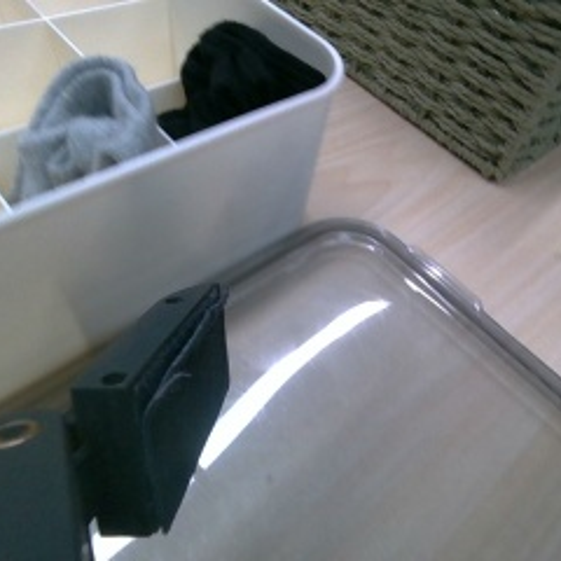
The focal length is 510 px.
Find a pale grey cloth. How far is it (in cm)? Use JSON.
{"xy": [92, 129], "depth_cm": 14.0}
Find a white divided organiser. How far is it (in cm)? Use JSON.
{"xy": [3, 286], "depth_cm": 12.9}
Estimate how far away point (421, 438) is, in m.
0.18
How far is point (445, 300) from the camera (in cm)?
22.2
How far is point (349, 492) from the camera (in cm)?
16.7
